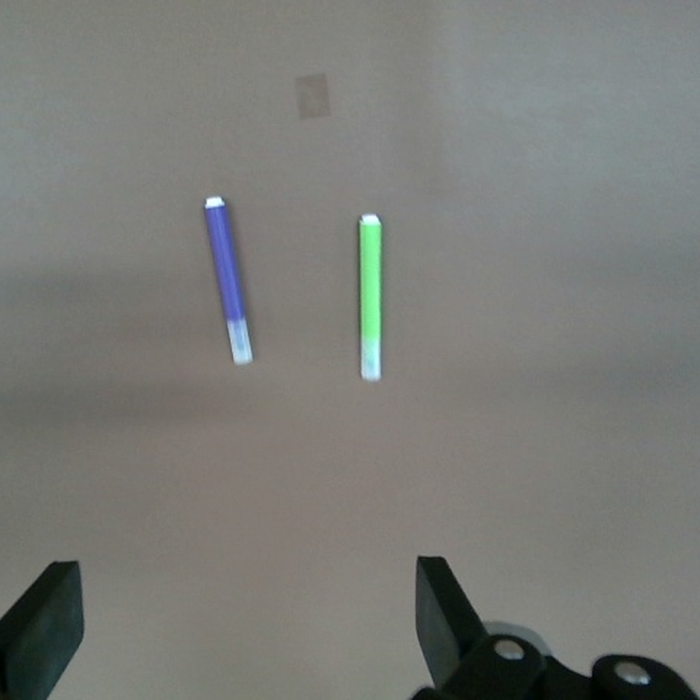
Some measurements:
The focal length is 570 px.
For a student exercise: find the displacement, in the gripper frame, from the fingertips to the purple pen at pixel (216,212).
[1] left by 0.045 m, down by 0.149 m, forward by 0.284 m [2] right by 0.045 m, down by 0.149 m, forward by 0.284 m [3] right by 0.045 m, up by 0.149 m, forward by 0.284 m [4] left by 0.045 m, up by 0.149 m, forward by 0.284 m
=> [4]
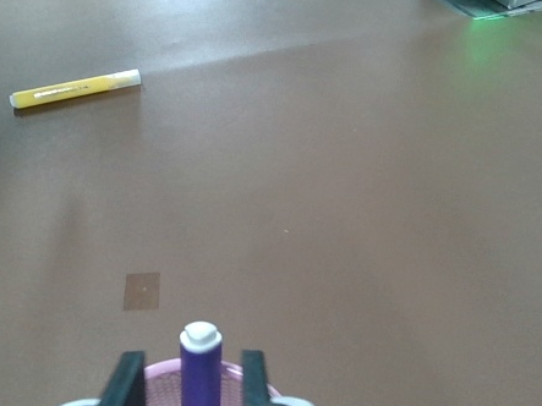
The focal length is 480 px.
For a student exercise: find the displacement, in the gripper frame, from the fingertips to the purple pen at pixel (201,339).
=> Right by 0.003 m, up by 0.015 m, back by 0.002 m
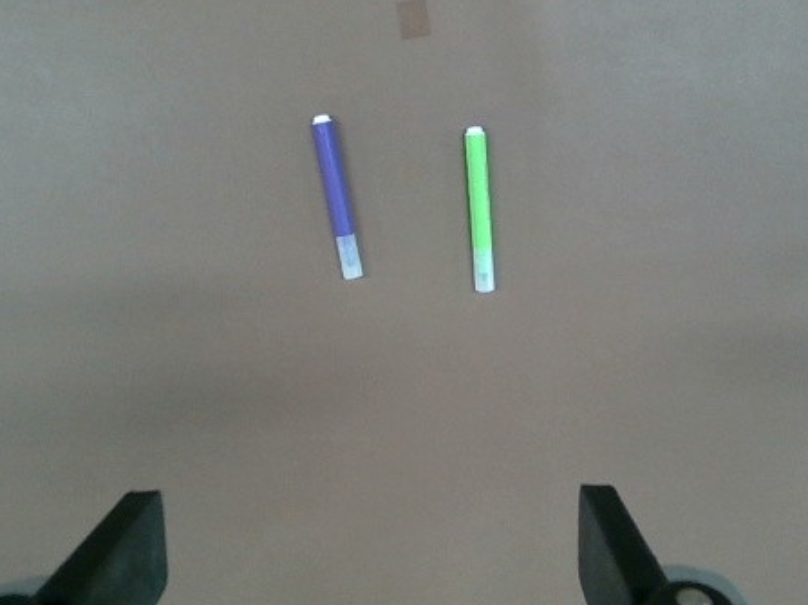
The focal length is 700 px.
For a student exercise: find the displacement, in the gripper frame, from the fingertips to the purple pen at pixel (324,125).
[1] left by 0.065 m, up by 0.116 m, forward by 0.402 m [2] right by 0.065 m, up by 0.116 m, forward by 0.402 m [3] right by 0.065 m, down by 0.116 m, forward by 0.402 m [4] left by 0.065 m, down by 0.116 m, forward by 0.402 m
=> [1]
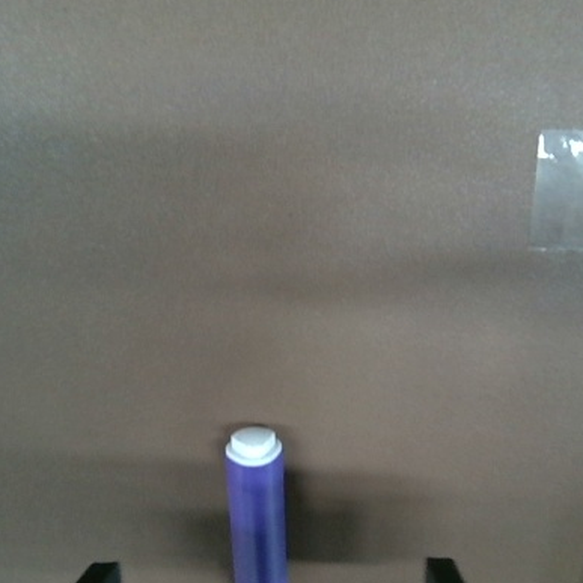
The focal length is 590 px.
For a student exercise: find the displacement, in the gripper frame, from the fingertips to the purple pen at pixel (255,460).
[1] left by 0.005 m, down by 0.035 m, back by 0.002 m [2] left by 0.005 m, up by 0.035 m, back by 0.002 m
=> [2]
